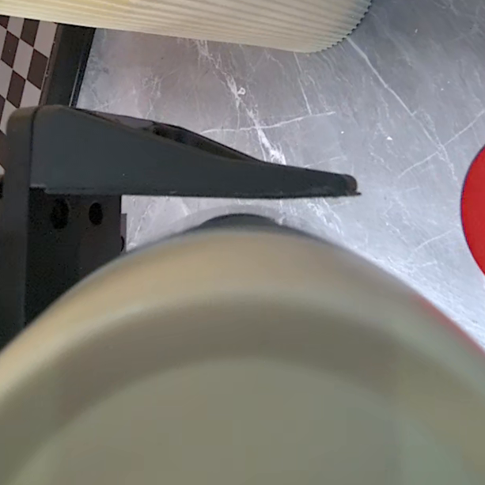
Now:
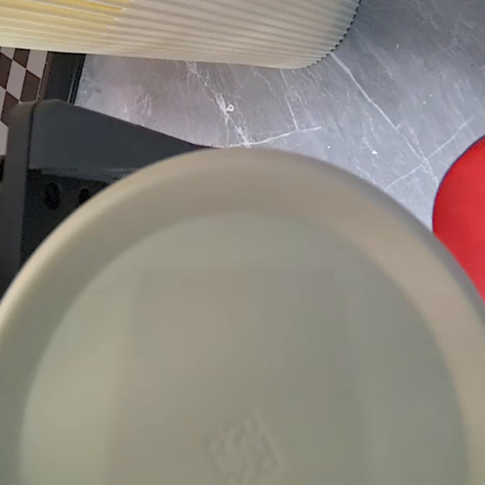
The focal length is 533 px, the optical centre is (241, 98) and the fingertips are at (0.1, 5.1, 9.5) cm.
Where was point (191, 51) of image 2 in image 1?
[205, 30]
